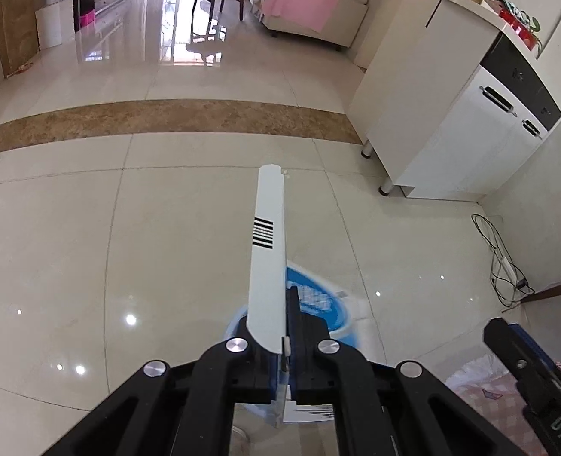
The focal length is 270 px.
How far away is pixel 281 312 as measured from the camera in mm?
91

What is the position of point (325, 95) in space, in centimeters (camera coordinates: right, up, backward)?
(27.1, 80.3, -145.4)

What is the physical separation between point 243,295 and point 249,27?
2.428m

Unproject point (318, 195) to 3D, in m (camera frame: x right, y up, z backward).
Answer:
(0.141, 0.121, -0.967)

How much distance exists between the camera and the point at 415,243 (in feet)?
3.218

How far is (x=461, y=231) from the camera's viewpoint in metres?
1.129

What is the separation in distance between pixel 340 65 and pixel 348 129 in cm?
103.9

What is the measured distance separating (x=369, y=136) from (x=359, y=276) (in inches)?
26.38

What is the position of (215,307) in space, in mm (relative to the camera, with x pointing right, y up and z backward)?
(-169, -207, -654)

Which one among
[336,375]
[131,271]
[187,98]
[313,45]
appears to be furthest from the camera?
[313,45]

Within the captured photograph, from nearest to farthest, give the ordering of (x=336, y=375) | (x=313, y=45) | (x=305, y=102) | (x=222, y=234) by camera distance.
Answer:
(x=336, y=375) → (x=222, y=234) → (x=305, y=102) → (x=313, y=45)

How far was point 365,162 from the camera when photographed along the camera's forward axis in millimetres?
1169

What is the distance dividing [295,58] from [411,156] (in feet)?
4.462

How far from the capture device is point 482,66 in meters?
0.511

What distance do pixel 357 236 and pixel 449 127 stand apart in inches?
20.52

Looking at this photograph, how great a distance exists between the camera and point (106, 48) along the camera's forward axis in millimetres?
1301

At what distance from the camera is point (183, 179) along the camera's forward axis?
0.842 m

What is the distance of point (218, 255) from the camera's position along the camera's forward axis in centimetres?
73.6

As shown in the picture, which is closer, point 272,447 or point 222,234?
point 272,447

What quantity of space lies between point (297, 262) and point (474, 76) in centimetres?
81.8

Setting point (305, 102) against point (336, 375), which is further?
point (305, 102)

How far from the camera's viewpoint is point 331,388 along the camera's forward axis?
0.219 feet

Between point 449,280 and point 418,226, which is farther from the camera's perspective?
point 418,226
